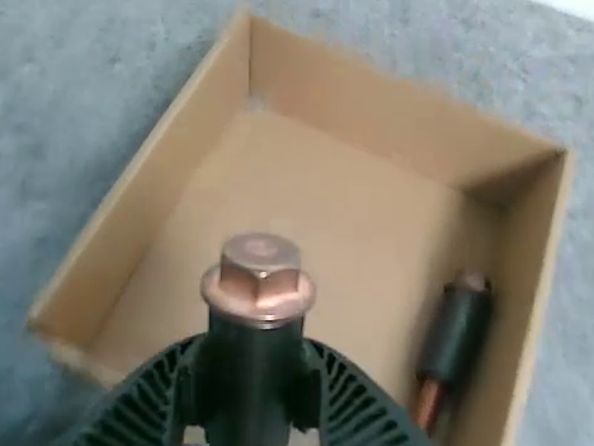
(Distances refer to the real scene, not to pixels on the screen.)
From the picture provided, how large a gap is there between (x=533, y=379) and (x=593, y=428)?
0.030 metres

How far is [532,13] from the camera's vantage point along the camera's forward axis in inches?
14.13

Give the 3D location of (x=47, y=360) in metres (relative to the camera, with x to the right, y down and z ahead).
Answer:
(-0.098, 0.054, 0.223)

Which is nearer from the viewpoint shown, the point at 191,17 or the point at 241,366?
the point at 241,366

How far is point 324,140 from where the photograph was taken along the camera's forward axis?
11.41 inches

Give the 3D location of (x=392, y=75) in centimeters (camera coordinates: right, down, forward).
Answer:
(4.1, -6.3, 25.0)

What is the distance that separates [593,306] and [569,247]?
0.031 metres

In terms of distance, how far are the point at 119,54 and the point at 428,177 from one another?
0.564 ft

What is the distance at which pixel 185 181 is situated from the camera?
0.848 feet

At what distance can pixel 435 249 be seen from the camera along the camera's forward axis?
26.9 centimetres

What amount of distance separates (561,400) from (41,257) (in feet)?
0.751

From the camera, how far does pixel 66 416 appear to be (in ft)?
0.703

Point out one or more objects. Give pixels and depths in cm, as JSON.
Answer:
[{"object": "box", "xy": [372, 107], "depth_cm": 26.7}]

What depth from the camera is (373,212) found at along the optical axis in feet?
0.899

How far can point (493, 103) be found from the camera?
0.319 meters

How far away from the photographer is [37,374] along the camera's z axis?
0.220 m

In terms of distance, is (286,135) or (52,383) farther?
(286,135)

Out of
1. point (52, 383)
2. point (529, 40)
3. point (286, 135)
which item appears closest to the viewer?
point (52, 383)
